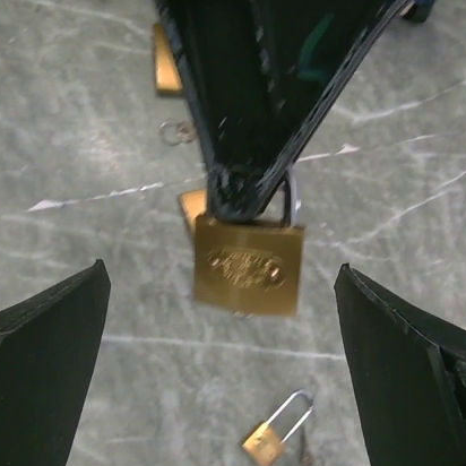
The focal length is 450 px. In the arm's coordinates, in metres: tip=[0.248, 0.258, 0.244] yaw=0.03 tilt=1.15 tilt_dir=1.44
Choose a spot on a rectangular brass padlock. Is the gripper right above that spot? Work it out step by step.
Rectangular brass padlock: at (167, 84)
Where the gripper would land: (219, 279)
Gap right in the image ~ 0.013 m, ignoring height (the point only appears left of the landing spot because of the viewpoint)
Gap up in the image ~ 0.202 m
Image right, in the arm's axes = (cos(yaw), sin(yaw)) = (cos(0.03), sin(0.03)) = (1.000, 0.030)
Image up, in the arm's axes = (-sin(yaw), cos(yaw)) = (-0.030, 1.000)
Move = gap right * image right + gap up * image up = 0.013 * (1.000, 0.030) + 0.202 * (-0.030, 1.000) = (0.007, 0.202) m
Target = tip + move = (0.248, 0.258) + (0.007, 0.202) = (0.255, 0.460) m
Distance to move = sqrt(0.007**2 + 0.202**2) = 0.202 m
Lined up (within 0.02 m)? 0.202 >= 0.02, so no
